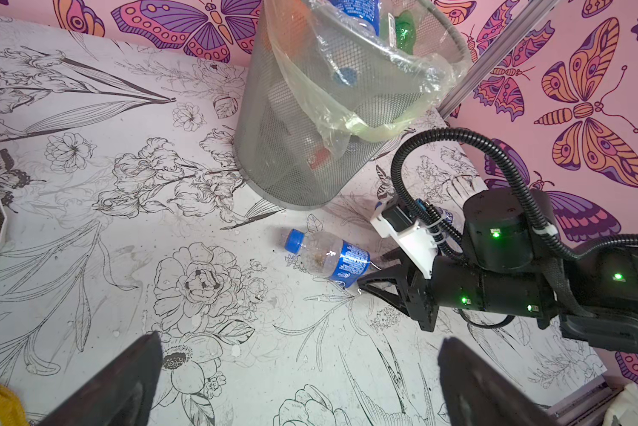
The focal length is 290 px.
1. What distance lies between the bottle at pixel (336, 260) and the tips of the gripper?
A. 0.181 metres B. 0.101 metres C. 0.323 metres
C
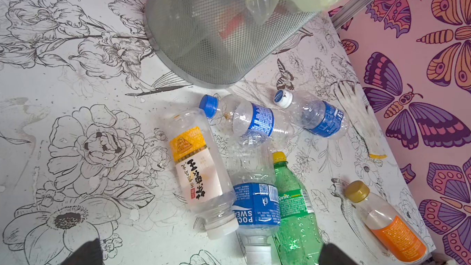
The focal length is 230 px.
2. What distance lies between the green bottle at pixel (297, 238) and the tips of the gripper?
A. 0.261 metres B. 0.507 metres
A
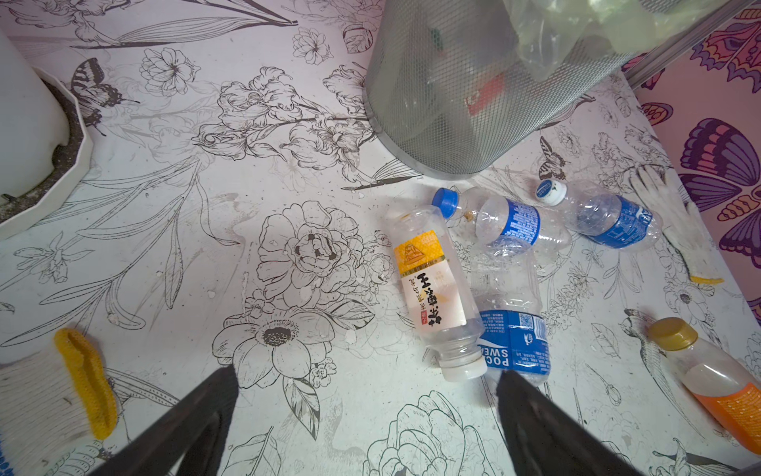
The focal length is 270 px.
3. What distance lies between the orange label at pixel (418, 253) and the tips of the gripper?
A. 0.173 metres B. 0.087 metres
A
